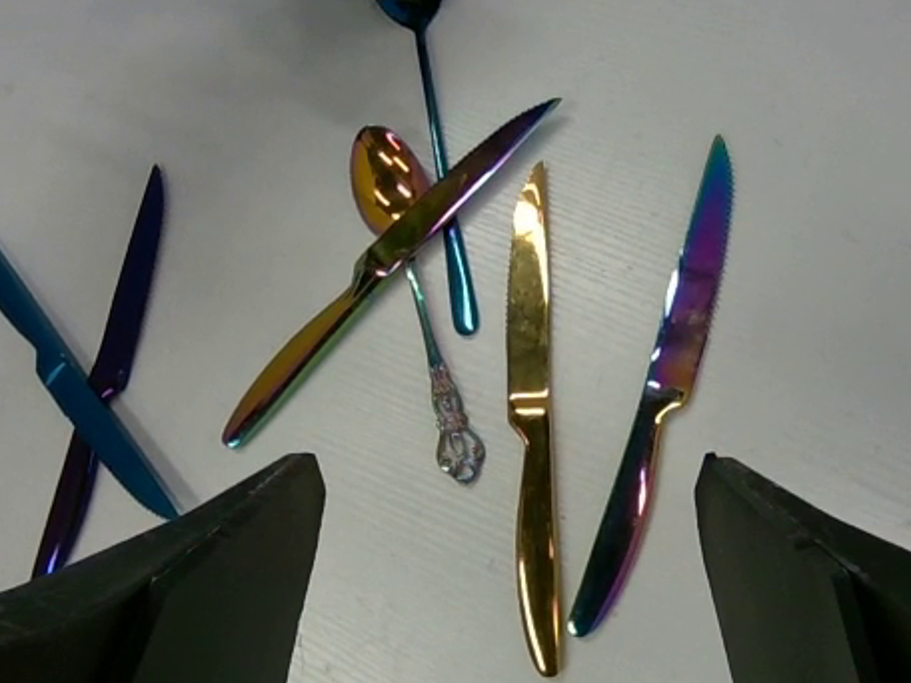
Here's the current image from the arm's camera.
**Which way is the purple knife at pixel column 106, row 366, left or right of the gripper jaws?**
left

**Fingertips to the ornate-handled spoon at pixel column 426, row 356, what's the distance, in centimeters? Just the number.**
20.6

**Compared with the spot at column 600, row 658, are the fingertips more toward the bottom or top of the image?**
Top

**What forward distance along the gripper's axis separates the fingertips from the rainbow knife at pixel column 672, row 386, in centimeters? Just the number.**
12.2

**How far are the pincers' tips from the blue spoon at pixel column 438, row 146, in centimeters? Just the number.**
24.8

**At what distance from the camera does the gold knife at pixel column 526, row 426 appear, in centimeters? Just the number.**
33.1

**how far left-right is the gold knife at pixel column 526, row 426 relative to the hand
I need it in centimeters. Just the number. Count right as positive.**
0.8

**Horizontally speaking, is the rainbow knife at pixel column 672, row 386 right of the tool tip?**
Yes

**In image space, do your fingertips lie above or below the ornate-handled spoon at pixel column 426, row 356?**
Below

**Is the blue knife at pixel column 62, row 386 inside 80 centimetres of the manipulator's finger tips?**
Yes

